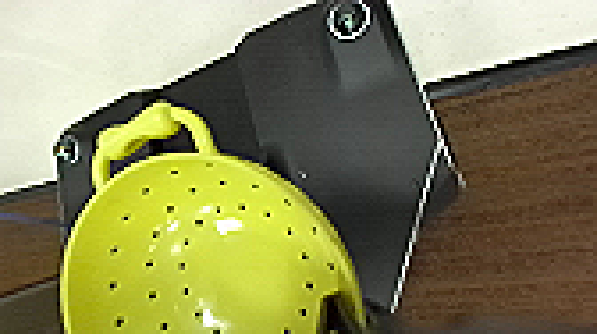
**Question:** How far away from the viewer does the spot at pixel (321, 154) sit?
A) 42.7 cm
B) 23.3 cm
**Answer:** A

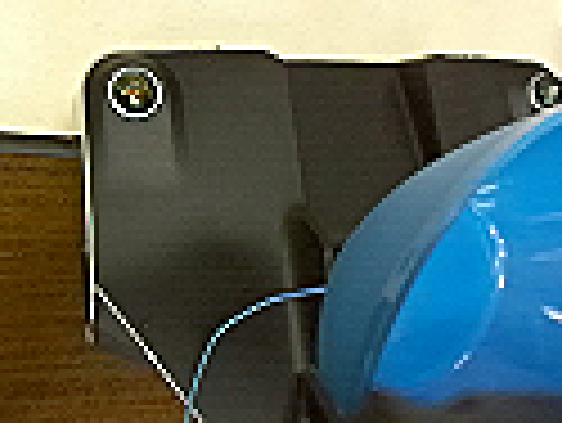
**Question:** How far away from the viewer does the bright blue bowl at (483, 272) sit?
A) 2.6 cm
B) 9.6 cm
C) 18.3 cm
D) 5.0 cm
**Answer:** C

